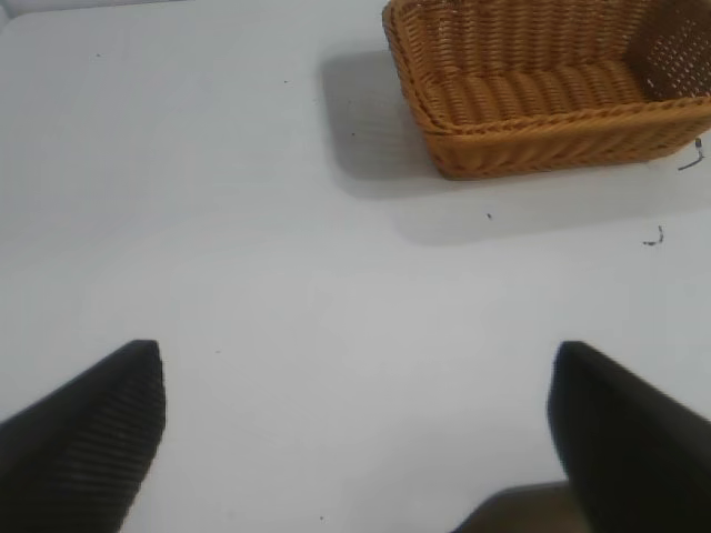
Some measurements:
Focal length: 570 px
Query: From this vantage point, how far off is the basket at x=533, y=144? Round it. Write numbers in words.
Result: Thirty-nine centimetres
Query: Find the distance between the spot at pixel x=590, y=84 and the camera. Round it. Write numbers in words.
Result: Fifty-one centimetres
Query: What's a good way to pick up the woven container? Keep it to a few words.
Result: Grip its rim gently.
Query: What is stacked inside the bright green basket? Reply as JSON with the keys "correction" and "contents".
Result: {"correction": "the basket is brown, not green", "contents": "nothing visible"}
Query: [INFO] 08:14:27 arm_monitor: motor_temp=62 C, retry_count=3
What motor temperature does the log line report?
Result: The log line reports a motor temperature of 62 C.
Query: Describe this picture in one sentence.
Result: A brown woven basket sits near the top right of a white, slightly marked surface, with dark, blurry gripper fingers at the lower left and right.
